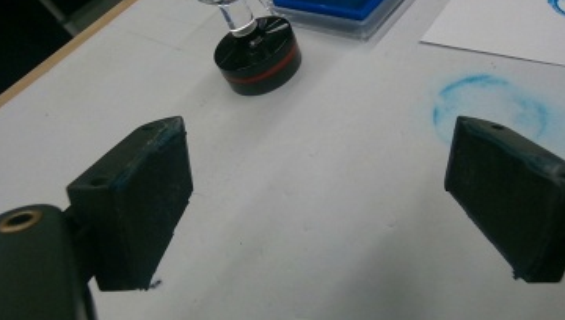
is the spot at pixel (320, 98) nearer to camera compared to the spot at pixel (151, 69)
yep
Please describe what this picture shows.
Two dark gripper fingers are spread open above a white surface bearing a smudged blue ring, with a round black object that has a red band and a clear handle, part of a blue item in a clear container, and a sheet of white paper beyond them.
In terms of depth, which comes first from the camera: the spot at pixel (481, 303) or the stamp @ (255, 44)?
the spot at pixel (481, 303)
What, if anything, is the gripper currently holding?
Nothing
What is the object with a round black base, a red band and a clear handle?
Apparently a stamp
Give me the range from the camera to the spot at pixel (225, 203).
17.5 cm
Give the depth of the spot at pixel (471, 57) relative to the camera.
17.2 cm
